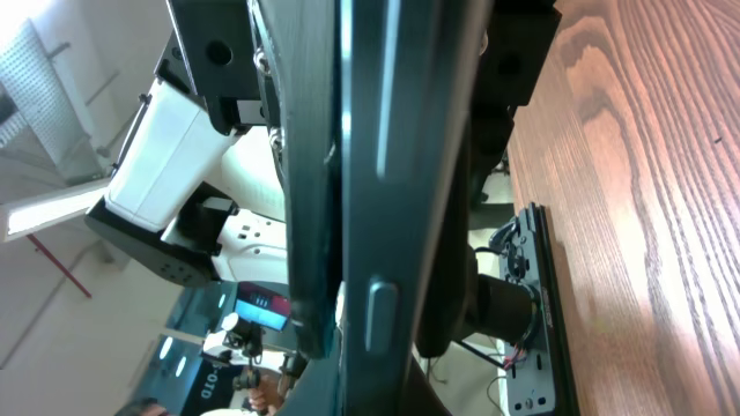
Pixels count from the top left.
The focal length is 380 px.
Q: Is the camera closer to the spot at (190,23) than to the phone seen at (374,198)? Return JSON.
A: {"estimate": false}
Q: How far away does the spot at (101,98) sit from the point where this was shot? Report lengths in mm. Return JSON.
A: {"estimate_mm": 2645}
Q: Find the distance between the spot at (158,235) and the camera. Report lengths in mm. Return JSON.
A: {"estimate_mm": 341}
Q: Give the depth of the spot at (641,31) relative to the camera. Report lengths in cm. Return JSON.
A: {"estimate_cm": 40.7}
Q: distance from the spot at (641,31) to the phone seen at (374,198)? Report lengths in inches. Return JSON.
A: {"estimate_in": 19.8}
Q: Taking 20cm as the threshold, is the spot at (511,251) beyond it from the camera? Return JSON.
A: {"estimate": true}
